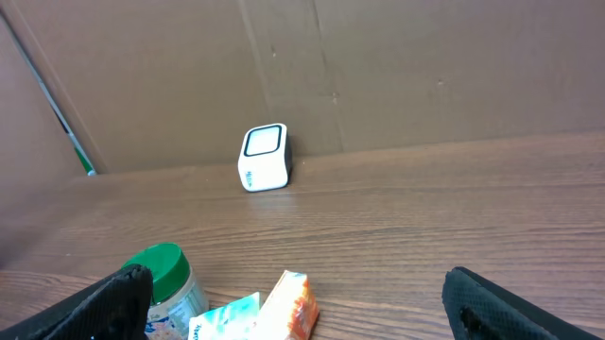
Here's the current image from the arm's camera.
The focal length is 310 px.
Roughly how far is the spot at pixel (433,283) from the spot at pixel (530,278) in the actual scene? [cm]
I get 8.8 centimetres.
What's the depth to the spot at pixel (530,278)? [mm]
Maybe 289 millimetres.
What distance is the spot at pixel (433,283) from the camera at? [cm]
The spot at pixel (433,283) sits about 30.8 centimetres away.
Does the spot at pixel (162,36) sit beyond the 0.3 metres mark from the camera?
Yes.
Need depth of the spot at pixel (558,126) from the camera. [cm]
Its depth is about 51.6 centimetres.
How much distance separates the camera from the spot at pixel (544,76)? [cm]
49.0 centimetres.
